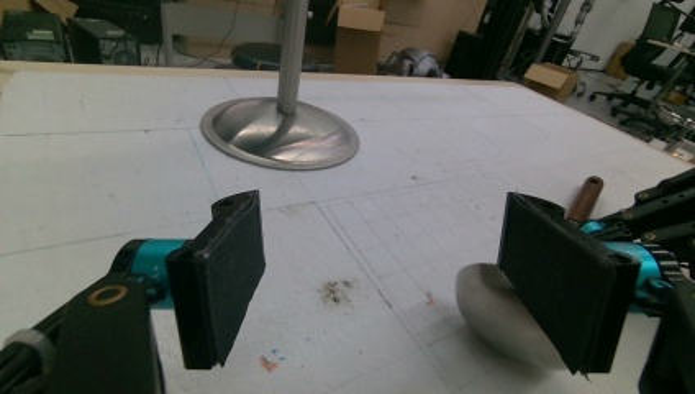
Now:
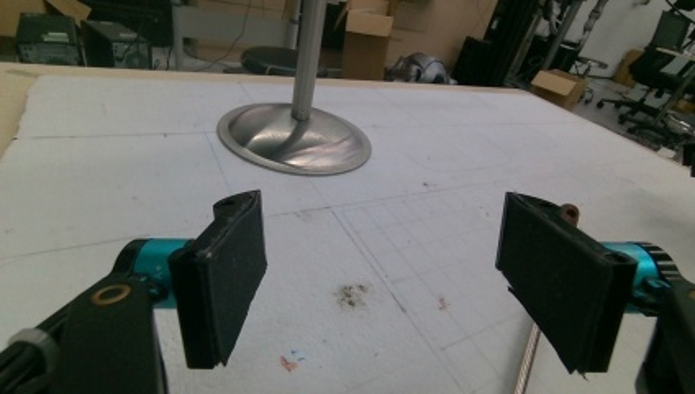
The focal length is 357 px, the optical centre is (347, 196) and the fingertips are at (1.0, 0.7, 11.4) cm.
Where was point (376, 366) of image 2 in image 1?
[360, 364]
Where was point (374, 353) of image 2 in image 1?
[358, 351]
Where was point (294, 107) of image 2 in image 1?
[279, 101]
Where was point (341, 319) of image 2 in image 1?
[325, 316]
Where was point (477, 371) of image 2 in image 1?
[464, 367]
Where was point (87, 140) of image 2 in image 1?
[64, 137]
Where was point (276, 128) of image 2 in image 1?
[261, 123]
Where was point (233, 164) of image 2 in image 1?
[216, 160]
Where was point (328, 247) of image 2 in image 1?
[313, 242]
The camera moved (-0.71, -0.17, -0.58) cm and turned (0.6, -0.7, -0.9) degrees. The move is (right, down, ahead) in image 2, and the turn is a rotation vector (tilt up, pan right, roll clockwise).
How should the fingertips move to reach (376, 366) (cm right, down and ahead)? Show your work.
Match in image 1: (360, 364)
Lens distortion: small
With the camera's turn undone = (360, 364) rotated by (-0.6, 0.7, 0.9) degrees = (362, 369)
Disparity in x = 362 - 376 = -14 px
Pixels from centre = 362 - 347 = 15 px
Depth = (focal length * move right - pixels from centre * move ahead) / disparity = (357 * (-0.71) - 15 * (-0.58)) / (-14) = (-253.47 - (-8.7)) / (-14) = -244.77 / (-14) = 17.5 cm
Right of the camera = (x - centre x) * depth / focal length = (376 - 347) * 17.5 / 357 = 1.4 cm
Down from the camera = (y - centre y) * depth / focal length = (366 - 196) * 17.5 / 357 = 8.3 cm
From the fingertips = (right, down, depth) - fingertips = (1.4, 8.3, 17.5) - (1.0, 0.7, 11.4) = (0.4, 7.6, 6.1) cm
Would the fingertips close on that exact spot? no
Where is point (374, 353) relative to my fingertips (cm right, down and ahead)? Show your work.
Match in image 1: (358, 351)
Lens distortion: small
With the camera's turn undone = (358, 351) rotated by (-0.6, 0.7, 0.9) degrees = (360, 356)
Disparity in x = 360 - 374 = -14 px
Pixels from centre = 360 - 347 = 13 px
Depth = (focal length * move right - pixels from centre * move ahead) / disparity = (357 * (-0.71) - 13 * (-0.58)) / (-14) = (-253.47 - (-7.54)) / (-14) = -245.93 / (-14) = 17.6 cm
Right of the camera = (x - centre x) * depth / focal length = (374 - 347) * 17.6 / 357 = 1.3 cm
Down from the camera = (y - centre y) * depth / focal length = (353 - 196) * 17.6 / 357 = 7.7 cm
From the fingertips = (right, down, depth) - fingertips = (1.3, 7.7, 17.6) - (1.0, 0.7, 11.4) = (0.3, 7.0, 6.2) cm
Would the fingertips close on that exact spot? no
